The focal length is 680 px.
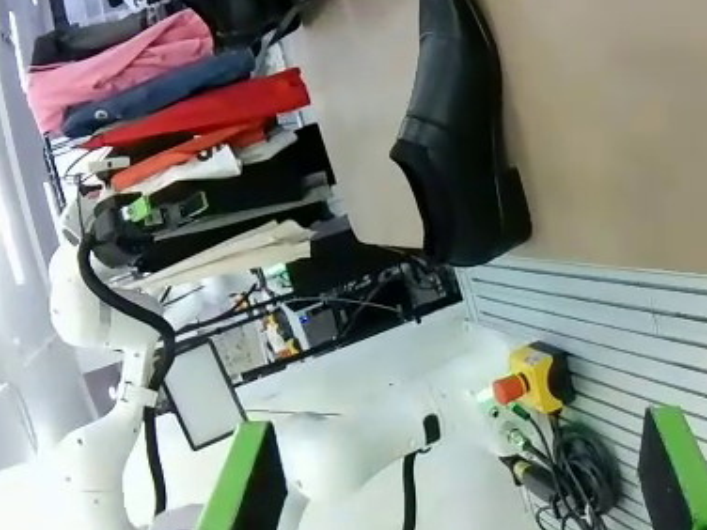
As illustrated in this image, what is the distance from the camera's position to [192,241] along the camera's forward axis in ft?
7.162

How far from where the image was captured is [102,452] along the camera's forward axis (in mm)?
991

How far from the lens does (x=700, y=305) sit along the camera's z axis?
61.3cm

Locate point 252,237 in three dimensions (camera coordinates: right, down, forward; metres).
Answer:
(-0.329, -0.087, 2.210)

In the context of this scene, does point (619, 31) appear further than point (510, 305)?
No

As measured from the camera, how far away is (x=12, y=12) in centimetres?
575.6

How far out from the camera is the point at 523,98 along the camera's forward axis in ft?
1.795

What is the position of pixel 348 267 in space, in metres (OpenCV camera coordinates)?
(-0.025, 0.014, 3.332)

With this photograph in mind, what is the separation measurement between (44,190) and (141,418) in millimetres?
5408

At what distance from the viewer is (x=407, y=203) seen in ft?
2.952

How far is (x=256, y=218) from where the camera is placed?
226.2 cm

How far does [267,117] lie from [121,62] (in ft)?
1.685

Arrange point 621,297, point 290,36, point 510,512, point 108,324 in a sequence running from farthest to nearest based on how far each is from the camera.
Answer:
point 510,512, point 290,36, point 108,324, point 621,297

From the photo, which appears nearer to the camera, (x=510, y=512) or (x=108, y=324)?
(x=108, y=324)

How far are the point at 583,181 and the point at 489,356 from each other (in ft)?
1.915

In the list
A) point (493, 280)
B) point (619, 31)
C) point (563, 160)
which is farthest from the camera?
point (493, 280)

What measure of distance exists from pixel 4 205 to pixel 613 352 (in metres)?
5.121

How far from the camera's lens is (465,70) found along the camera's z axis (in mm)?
554

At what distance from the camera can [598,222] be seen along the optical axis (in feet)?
1.665

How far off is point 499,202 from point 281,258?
169.3 cm

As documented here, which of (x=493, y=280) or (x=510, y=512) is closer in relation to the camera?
(x=493, y=280)

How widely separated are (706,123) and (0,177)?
218.74 inches

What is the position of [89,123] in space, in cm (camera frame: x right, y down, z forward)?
(-85.1, -43.7, 204.2)
